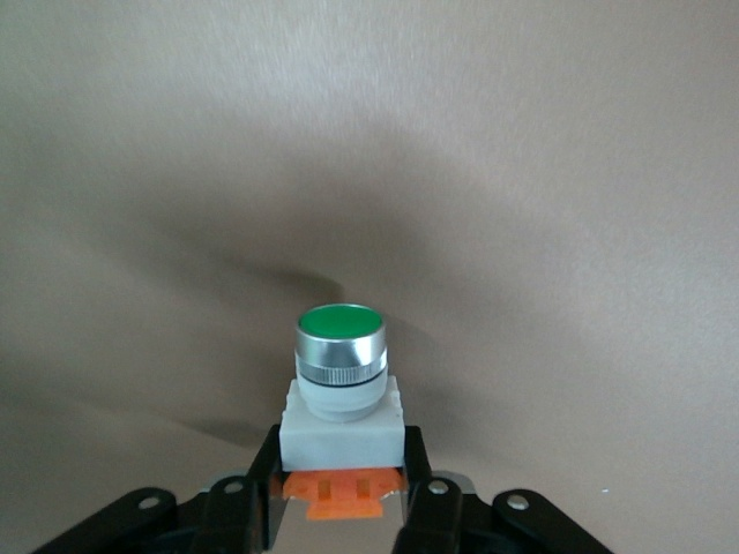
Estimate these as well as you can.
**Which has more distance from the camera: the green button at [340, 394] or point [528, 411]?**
point [528, 411]

